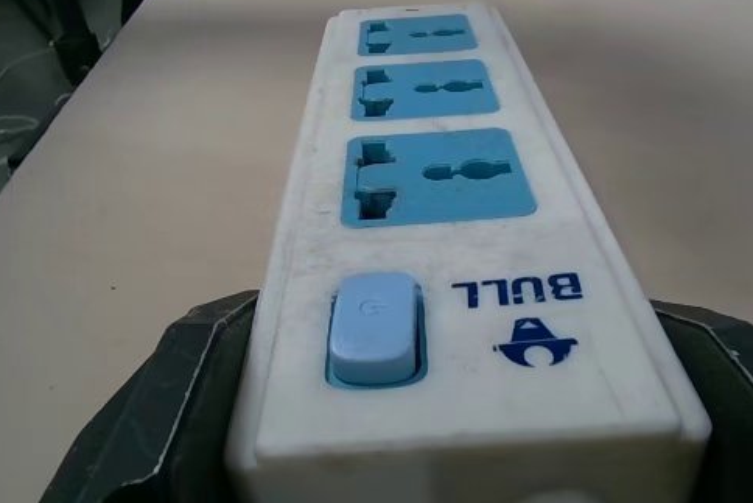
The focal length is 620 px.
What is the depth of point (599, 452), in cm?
6.4
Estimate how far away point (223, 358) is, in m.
0.071
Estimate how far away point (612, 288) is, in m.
0.080
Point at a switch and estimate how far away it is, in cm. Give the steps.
Position in the image: (372, 348)
Opposite edges: (330, 330), (419, 330)
Span in pixels = 419 - 330 = 89 px
Physical span: about 1.0 cm
Depth = focal length * physical span / span in pixels = 620 * 1.0 / 89 = 7.0 cm
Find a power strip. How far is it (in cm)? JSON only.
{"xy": [465, 386], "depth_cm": 6.9}
